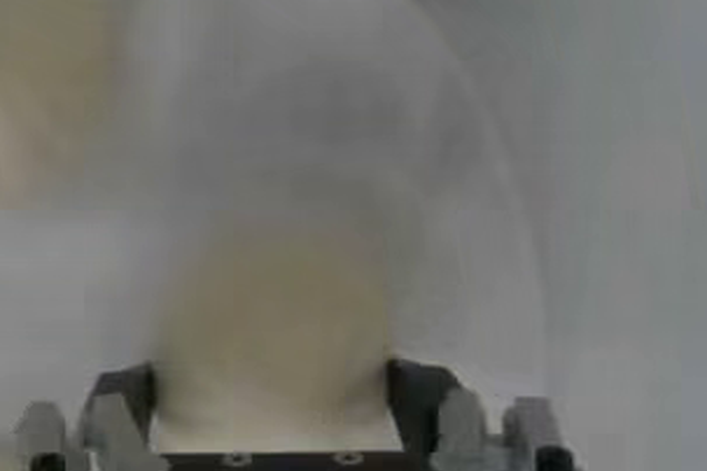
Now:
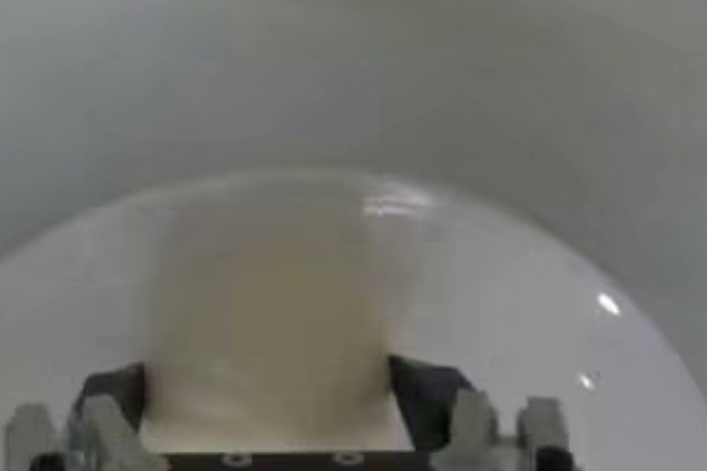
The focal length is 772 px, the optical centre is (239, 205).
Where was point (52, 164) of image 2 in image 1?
out of view
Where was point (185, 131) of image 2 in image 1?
out of view
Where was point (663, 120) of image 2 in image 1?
out of view
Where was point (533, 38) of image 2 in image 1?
out of view
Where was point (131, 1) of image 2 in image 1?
out of view
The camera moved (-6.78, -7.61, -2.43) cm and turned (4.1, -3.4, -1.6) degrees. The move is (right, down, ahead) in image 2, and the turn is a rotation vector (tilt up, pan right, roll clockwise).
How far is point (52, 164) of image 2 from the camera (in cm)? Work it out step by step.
In image 1: out of view, so can't triangulate
Estimated depth ≈ 24.0 cm
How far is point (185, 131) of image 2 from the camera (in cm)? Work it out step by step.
In image 1: out of view, so can't triangulate
Estimated depth ≈ 24.6 cm
